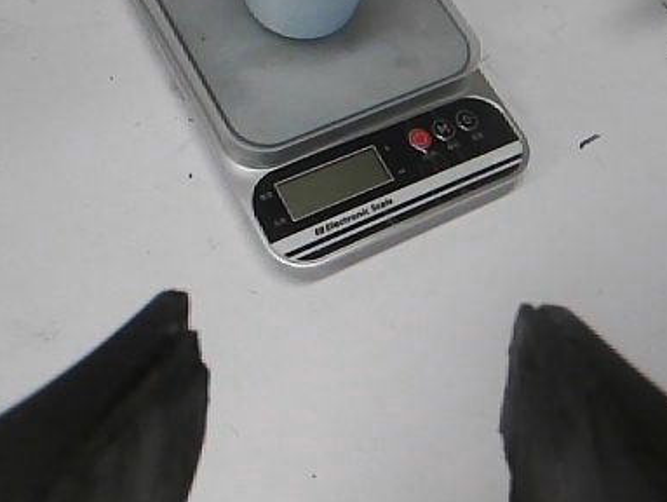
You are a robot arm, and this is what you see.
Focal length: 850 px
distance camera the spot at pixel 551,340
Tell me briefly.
Estimated at 10.7 centimetres.
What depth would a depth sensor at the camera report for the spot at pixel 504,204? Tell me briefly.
The spot at pixel 504,204 sits about 43.4 centimetres away.
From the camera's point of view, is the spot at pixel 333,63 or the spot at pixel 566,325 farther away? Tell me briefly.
The spot at pixel 333,63 is deeper.
